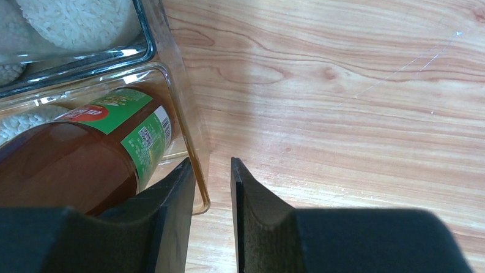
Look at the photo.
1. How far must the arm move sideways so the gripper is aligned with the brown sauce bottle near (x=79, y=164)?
Probably 4.8 cm left.
